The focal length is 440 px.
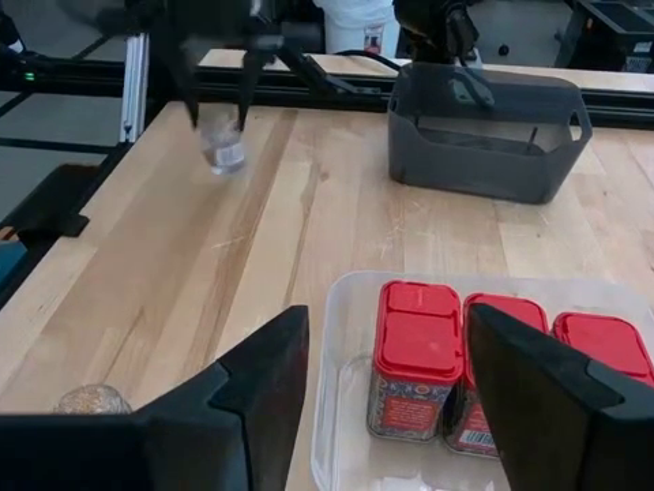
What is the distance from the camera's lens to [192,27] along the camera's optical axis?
0.325m

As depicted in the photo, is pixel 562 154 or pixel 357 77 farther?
pixel 357 77

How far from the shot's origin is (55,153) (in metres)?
2.070

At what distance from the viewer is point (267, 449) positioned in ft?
0.231

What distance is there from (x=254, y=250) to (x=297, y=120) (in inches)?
9.55

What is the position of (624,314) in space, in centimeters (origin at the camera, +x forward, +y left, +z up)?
(35.4, -24.7, -5.7)

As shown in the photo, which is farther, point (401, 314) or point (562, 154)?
point (562, 154)

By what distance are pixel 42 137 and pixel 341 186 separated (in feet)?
7.383

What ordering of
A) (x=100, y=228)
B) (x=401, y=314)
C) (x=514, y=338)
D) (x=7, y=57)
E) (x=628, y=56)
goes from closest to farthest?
(x=514, y=338), (x=401, y=314), (x=100, y=228), (x=7, y=57), (x=628, y=56)

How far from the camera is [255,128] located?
0.569 metres

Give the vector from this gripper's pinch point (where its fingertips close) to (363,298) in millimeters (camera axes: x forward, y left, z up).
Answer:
(218, -13, -20)

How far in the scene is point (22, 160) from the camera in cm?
203.2

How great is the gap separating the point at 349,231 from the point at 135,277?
0.646 ft

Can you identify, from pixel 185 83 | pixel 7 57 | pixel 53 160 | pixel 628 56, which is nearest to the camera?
pixel 185 83

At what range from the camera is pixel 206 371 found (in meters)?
0.071

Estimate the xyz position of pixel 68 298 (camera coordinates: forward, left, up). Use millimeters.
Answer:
(373, 215, -44)

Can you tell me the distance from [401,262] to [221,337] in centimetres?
16.8

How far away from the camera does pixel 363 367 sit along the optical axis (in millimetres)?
323

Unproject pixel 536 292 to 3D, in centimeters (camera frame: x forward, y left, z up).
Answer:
(37.2, -18.0, -4.1)

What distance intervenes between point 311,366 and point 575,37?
7.529 ft

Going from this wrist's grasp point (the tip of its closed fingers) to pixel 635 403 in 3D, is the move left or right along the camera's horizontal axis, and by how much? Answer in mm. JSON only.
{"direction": "right", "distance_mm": 29}

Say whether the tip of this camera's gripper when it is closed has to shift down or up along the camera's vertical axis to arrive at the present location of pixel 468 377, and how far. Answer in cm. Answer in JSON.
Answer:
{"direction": "down", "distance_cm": 5.0}

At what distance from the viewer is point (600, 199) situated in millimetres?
460

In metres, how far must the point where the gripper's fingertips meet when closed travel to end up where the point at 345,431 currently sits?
0.209

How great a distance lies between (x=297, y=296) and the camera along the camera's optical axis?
371 mm

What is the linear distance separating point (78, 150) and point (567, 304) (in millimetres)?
2257

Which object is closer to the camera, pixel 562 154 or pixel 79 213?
pixel 562 154
